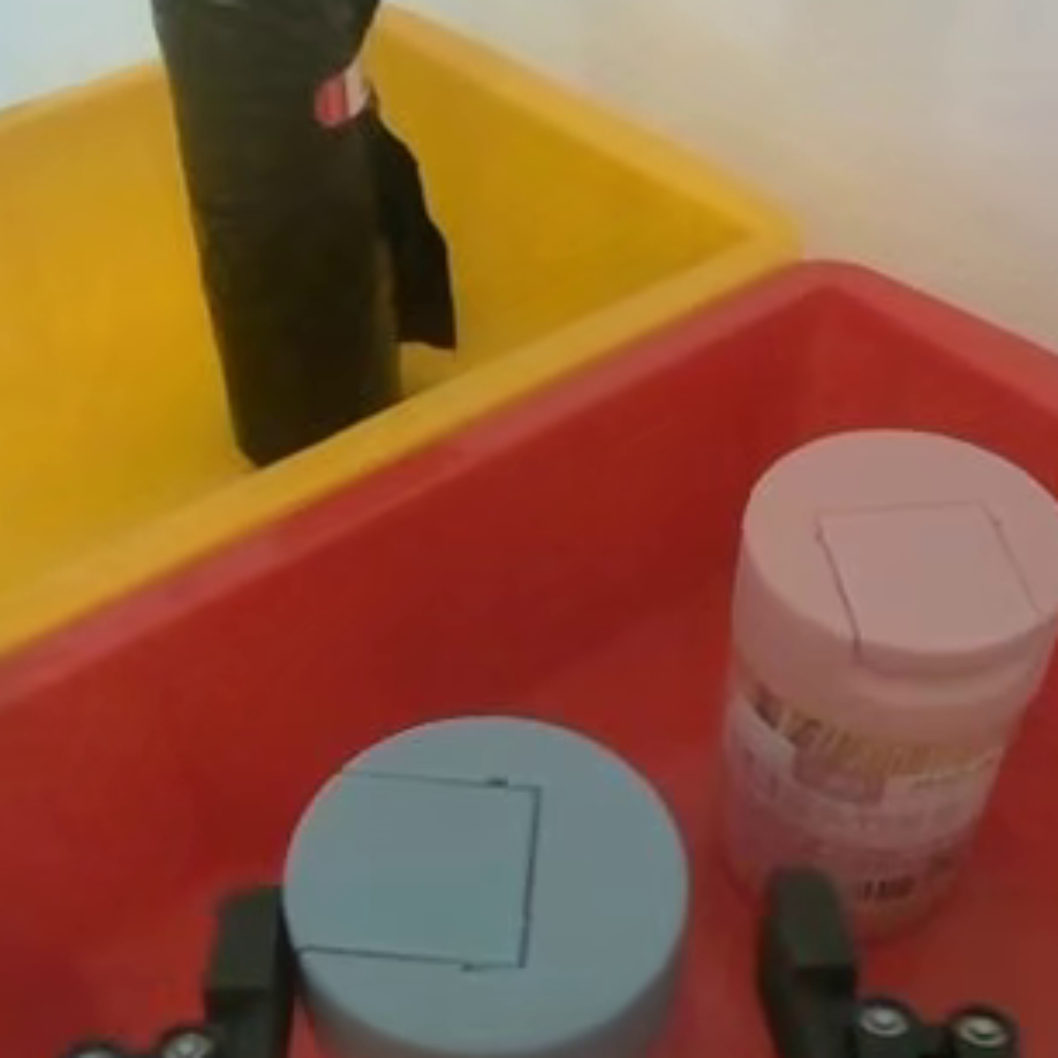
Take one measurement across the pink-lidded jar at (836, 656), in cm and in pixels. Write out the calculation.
Physical size ≈ 4.5 cm
Edge pixels: (730, 617), (1019, 723)
Size in pixels = sqrt((1019 - 730)^2 + (723 - 617)^2) = 308 px
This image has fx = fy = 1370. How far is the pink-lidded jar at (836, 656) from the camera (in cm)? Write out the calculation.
Depth = focal length * physical size / size in pixels = 1370 * 4.5 / 308 = 20.0 cm
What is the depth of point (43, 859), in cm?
22.5
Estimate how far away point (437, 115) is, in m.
0.35
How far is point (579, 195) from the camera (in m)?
0.32
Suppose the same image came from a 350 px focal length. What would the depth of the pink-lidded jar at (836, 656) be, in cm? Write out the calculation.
Depth = focal length * physical size / size in pixels = 350 * 4.5 / 308 = 5.1 cm
